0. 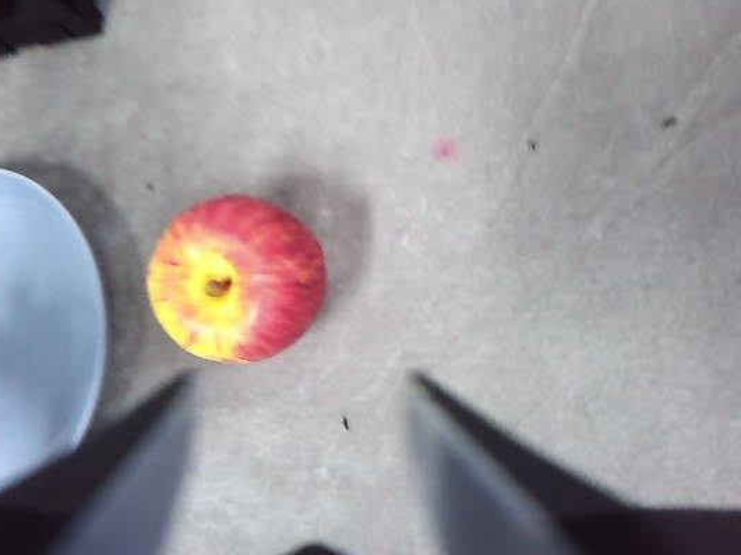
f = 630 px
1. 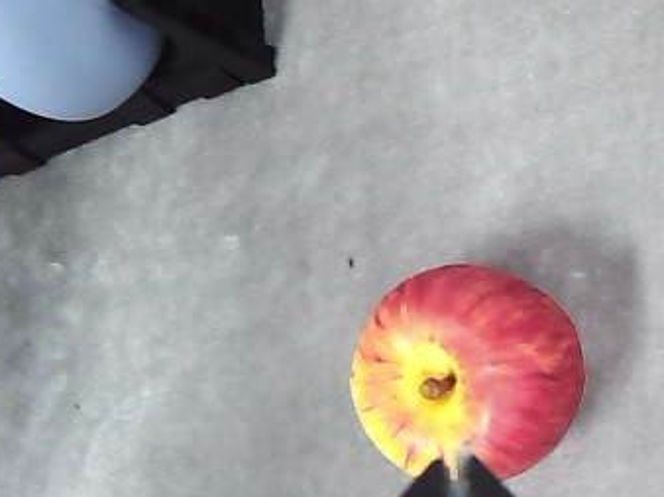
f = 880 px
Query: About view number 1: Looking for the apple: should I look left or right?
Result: right
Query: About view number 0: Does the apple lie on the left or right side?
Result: left
